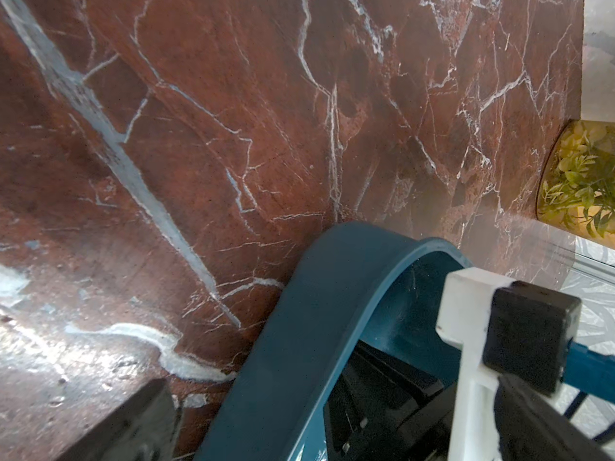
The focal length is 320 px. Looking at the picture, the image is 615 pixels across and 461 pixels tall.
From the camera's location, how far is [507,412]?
0.084m

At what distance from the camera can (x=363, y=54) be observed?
0.564 ft

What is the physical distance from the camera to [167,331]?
16.0 cm

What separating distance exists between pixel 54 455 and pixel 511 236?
46.6 cm

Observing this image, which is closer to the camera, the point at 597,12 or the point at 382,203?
the point at 382,203

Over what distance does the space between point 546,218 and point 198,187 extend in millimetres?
483

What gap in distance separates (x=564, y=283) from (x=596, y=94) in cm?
49.3

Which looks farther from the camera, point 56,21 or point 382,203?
point 382,203

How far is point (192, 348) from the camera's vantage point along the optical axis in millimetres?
171

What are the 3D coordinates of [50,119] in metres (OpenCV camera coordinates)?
(-0.082, -0.034, 0.109)

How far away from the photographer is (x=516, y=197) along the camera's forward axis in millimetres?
378

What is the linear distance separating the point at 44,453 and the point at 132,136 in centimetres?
12.7

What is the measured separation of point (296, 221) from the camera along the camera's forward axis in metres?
0.184

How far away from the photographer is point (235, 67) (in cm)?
13.6

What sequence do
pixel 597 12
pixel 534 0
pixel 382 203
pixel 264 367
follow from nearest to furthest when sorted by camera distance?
1. pixel 264 367
2. pixel 382 203
3. pixel 534 0
4. pixel 597 12

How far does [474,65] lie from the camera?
0.237m

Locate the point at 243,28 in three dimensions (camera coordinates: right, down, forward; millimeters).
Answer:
(-26, -78, 132)

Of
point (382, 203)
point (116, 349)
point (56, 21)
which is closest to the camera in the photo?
point (56, 21)

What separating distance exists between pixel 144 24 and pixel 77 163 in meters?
0.051

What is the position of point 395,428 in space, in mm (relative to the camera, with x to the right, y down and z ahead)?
(44, 92, 163)

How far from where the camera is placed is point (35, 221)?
4.58 inches

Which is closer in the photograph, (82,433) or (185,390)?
(82,433)

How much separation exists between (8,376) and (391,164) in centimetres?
20.7
